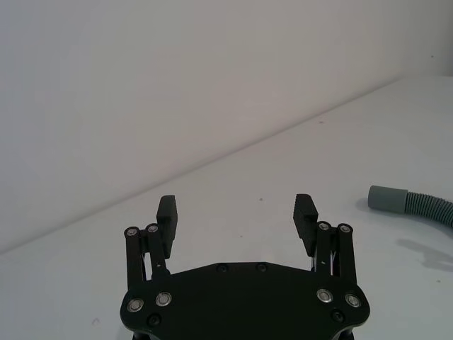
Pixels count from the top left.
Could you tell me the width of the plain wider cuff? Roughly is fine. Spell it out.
One inch

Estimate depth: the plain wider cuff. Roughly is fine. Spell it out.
Fourteen inches

